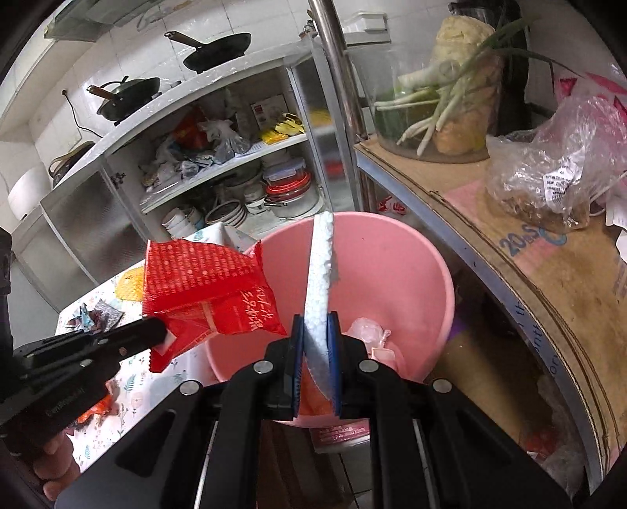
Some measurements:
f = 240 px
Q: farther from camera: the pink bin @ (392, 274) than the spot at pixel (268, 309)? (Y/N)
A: Y
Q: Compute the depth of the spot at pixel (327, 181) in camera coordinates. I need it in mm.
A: 871 millimetres
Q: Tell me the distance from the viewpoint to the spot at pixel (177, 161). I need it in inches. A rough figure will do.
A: 34 inches
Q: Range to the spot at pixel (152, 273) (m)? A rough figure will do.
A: 0.13 metres
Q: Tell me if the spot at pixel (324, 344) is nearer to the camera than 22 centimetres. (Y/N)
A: Y
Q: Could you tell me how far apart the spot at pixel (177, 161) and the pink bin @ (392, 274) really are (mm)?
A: 1004 millimetres
